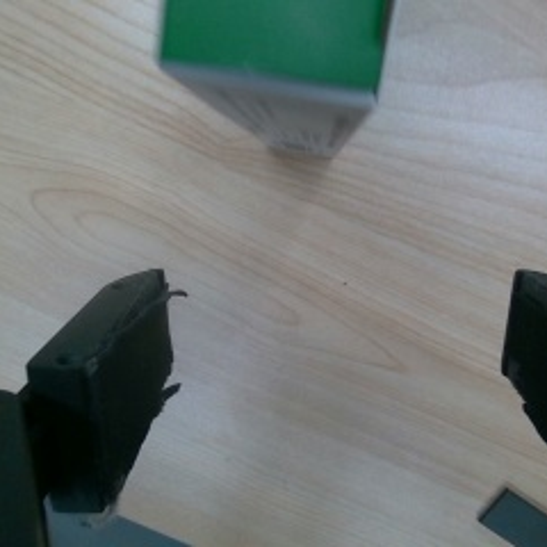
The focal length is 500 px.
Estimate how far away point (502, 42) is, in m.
0.19
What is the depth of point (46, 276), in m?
0.21
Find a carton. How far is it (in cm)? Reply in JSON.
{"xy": [279, 60], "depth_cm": 5.9}
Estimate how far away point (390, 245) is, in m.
0.20
